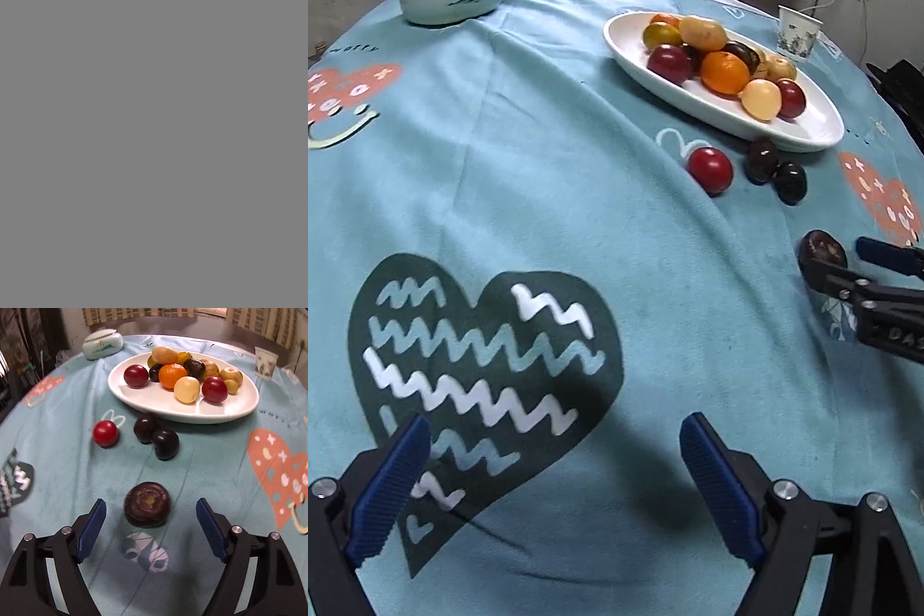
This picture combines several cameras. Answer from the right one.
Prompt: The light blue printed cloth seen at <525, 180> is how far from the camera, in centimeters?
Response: approximately 20.4 centimeters

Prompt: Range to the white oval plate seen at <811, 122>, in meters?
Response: approximately 0.302 meters

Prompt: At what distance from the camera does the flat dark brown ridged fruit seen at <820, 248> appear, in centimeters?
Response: approximately 21.4 centimeters

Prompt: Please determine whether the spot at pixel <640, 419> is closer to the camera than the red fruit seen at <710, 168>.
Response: yes

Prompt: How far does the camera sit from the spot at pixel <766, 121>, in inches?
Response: approximately 11.1 inches

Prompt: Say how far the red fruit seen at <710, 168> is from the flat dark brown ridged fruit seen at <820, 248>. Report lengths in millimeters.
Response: approximately 92 millimeters

